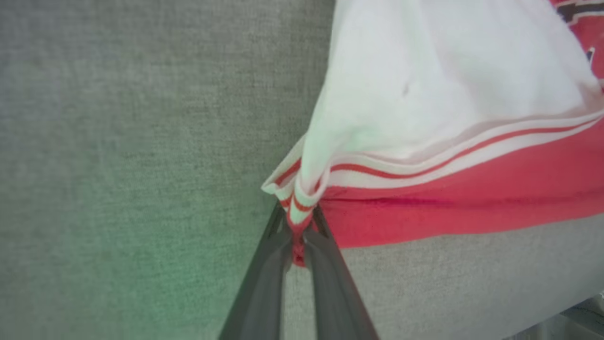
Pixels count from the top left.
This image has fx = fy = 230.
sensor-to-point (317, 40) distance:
8.9cm
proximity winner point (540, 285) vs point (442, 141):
point (442, 141)
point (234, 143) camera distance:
9.0cm
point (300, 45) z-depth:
8.8cm
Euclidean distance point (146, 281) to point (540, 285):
25.5cm
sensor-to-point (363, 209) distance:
10.2cm
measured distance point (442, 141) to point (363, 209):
4.5cm
